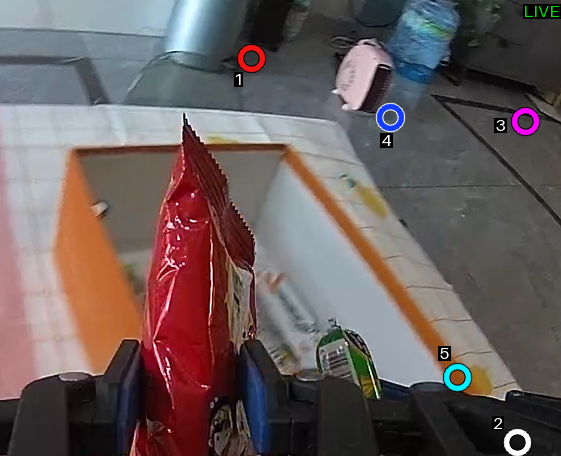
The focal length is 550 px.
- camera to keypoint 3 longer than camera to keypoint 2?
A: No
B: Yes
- B
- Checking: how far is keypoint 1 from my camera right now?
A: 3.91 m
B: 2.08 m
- B
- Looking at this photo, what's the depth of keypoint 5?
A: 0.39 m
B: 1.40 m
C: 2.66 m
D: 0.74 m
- A
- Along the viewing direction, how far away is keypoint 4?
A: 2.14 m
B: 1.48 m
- A
